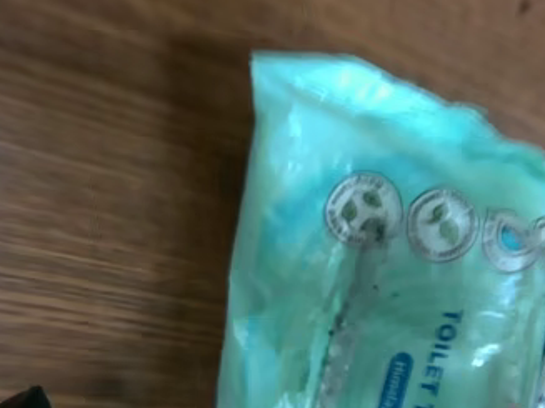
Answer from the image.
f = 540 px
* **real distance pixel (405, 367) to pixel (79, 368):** 6.7 cm
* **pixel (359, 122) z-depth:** 10.2 cm
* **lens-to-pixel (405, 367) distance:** 10.4 cm
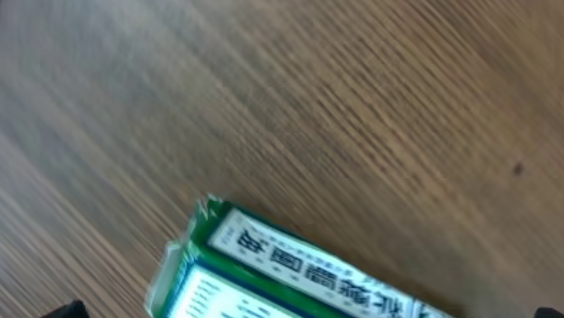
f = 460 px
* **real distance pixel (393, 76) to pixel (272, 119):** 4.3 cm
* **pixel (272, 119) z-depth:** 15.6 cm
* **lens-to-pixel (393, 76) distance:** 15.5 cm
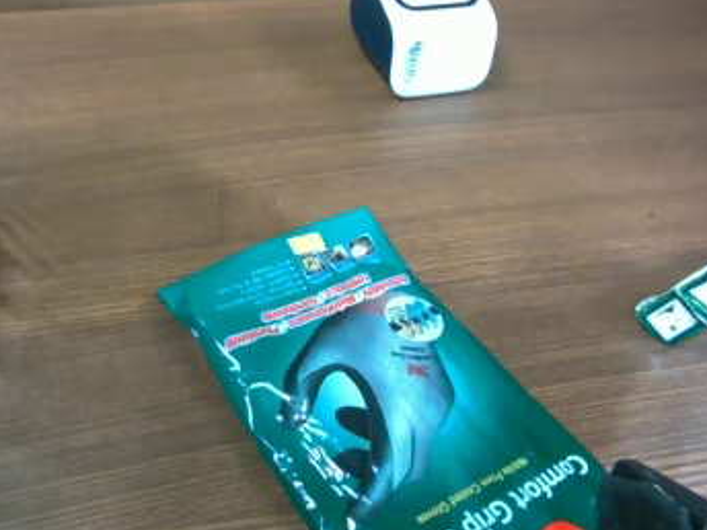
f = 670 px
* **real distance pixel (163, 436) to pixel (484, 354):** 16.7 cm
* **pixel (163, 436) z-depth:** 30.5 cm
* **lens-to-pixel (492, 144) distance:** 51.2 cm
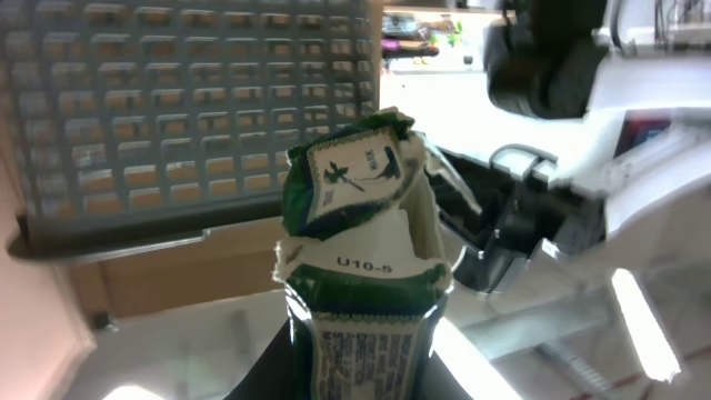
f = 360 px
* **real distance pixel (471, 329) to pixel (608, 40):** 237.0 cm
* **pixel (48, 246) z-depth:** 31.5 cm
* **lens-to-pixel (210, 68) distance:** 33.6 cm
